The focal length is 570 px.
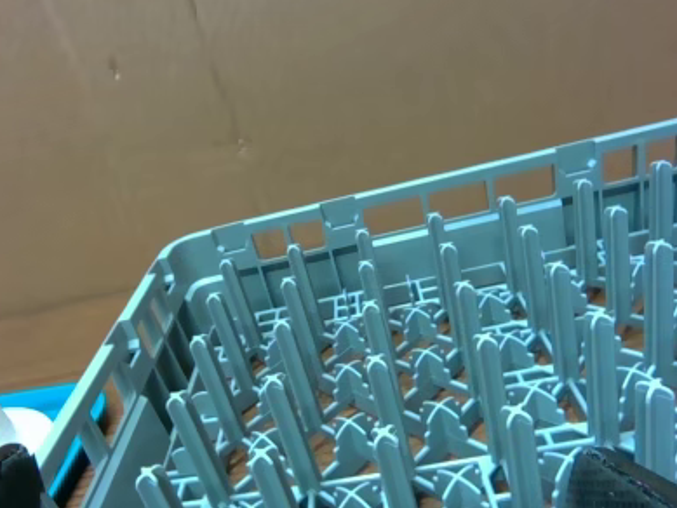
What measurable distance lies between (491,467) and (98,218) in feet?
1.698

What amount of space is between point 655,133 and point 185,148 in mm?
433

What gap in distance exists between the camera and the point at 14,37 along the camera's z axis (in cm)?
55.8

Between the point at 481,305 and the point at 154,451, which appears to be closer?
the point at 154,451

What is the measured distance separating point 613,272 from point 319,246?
23.7 cm

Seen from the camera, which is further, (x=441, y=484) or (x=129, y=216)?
(x=129, y=216)

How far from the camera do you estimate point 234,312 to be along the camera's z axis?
1.585 feet

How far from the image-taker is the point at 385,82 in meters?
0.565

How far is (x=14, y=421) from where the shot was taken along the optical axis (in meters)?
0.413

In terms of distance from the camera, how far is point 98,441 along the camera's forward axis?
0.301m

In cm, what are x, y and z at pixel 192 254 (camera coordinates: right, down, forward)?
(-12.4, 0.1, 47.2)

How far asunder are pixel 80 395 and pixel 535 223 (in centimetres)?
34.5

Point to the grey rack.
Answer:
(482, 359)

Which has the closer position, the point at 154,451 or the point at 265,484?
the point at 265,484

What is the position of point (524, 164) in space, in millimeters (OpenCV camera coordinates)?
(141, -68, 442)

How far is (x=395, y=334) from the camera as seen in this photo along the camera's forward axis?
0.464 m

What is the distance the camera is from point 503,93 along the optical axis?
56.4cm

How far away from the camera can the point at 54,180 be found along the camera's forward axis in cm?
62.2
